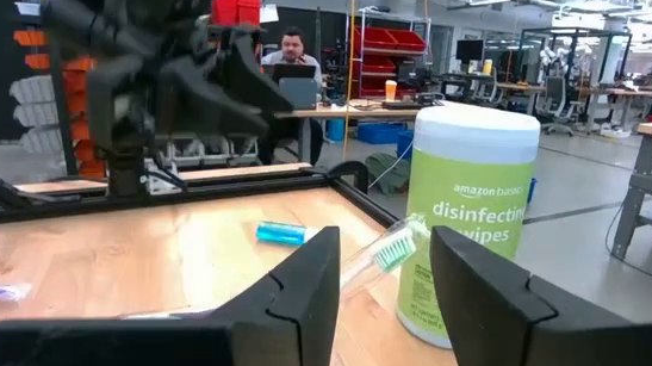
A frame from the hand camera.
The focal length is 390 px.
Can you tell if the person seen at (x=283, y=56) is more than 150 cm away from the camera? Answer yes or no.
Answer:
Yes.
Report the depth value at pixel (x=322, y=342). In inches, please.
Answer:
Pixel (x=322, y=342) sits about 3.0 in away.
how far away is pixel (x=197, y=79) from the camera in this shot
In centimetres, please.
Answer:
Estimated at 27.9 cm.
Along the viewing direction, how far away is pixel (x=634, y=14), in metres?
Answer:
The depth is 5.142 m.
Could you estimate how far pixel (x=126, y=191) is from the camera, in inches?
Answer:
It's 25.3 in away.
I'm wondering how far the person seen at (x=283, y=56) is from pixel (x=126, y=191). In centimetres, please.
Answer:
Best guess: 196.6 cm.
